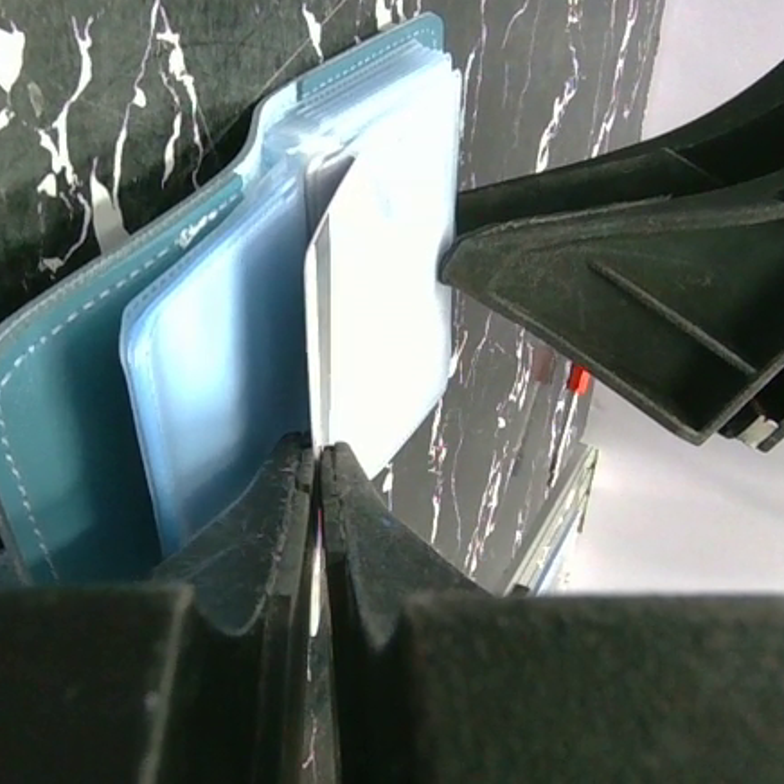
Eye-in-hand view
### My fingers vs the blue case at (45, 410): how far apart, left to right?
Just about 1.3 in to the left.

